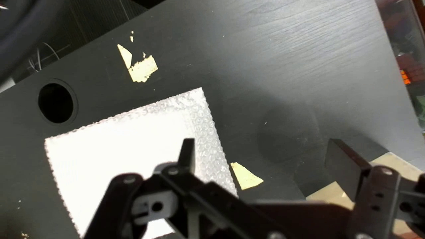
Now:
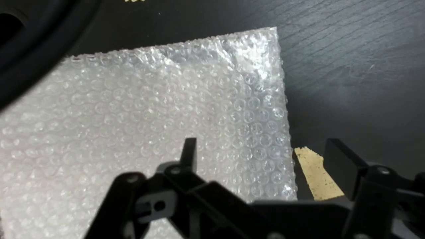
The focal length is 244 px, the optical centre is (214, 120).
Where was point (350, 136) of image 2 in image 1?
[257, 157]
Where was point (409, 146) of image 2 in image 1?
[285, 161]
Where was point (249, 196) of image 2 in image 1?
hidden
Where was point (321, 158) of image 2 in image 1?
[244, 168]
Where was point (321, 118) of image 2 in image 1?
[243, 148]
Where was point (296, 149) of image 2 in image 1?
[231, 164]
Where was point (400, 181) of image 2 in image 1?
on the gripper
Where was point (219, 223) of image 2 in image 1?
on the gripper
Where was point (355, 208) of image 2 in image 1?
on the gripper
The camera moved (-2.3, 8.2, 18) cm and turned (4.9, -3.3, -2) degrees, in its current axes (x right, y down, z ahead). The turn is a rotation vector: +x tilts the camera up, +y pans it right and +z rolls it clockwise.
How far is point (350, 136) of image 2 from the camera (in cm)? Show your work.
In image 1: (257, 157)
Lens distortion: small
With the camera's turn undone = (257, 157) rotated by (-4.9, 3.3, 2) degrees = (271, 181)
Shift in x = 271 - 350 = -79 px
Pixels from centre = 271 - 214 = 57 px
Depth = (focal length * move right - pixels from centre * move ahead) / shift = (244 * (-2.3) - 57 * 18) / (-79) = (-561.2 - 1026) / (-79) = -1587.2 / (-79) = 20.1 cm
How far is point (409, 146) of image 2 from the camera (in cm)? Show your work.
In image 1: (285, 161)
Lens distortion: small
With the camera's turn undone = (285, 161) rotated by (-4.9, 3.3, 2) degrees = (300, 187)
Shift in x = 300 - 409 = -109 px
Pixels from centre = 300 - 214 = 86 px
Depth = (focal length * move right - pixels from centre * move ahead) / shift = (244 * (-2.3) - 86 * 18) / (-109) = (-561.2 - 1548) / (-109) = -2109.2 / (-109) = 19.4 cm
